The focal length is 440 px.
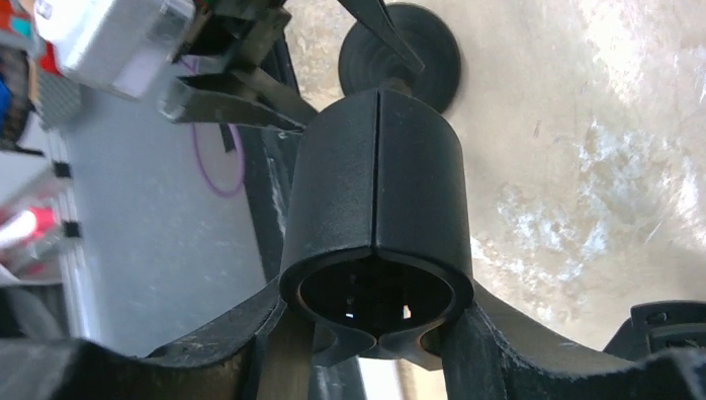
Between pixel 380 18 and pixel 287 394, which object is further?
pixel 380 18

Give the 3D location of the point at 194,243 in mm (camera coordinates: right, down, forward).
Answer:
(-210, 59, 599)

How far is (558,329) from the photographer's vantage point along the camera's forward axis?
34.7 cm

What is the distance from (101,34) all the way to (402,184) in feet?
0.348

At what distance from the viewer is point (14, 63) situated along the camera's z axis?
132.6cm

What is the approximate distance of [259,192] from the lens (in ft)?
1.755

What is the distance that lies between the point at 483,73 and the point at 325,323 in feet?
1.108

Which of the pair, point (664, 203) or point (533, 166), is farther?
point (533, 166)

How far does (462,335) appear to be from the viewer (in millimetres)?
96

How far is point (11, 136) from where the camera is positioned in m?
1.351

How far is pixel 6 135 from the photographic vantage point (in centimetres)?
134.0

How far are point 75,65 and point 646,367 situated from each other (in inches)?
6.31

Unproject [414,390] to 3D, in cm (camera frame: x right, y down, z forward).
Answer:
(6.0, 18.6, 42.1)

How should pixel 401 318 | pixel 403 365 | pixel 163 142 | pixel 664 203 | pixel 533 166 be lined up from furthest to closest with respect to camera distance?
pixel 163 142
pixel 403 365
pixel 533 166
pixel 664 203
pixel 401 318

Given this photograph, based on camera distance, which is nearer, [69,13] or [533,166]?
[69,13]

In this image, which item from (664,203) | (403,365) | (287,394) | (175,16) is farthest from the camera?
(403,365)

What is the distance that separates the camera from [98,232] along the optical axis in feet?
2.414

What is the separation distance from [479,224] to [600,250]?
0.100 meters

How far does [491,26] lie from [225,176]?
36.0 cm

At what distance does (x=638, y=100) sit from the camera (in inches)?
12.60

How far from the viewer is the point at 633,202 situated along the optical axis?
320mm

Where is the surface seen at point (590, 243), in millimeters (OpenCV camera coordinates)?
(189, 35, 336)

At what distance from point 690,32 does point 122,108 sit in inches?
28.44
